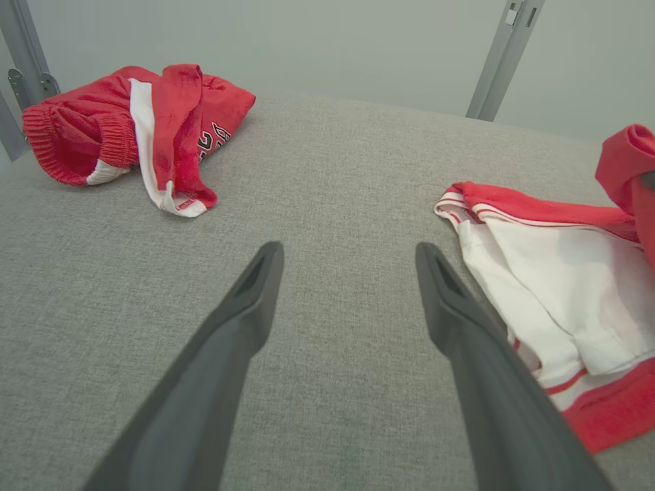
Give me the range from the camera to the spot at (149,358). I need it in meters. 0.170
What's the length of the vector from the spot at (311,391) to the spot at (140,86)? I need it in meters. 0.300
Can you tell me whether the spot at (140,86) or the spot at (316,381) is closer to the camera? spot at (316,381)
